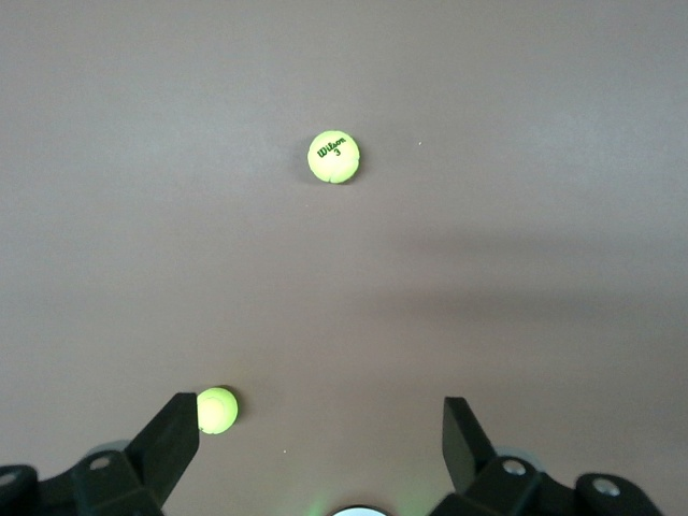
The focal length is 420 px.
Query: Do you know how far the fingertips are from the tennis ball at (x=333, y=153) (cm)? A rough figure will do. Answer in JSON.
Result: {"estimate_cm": 42}
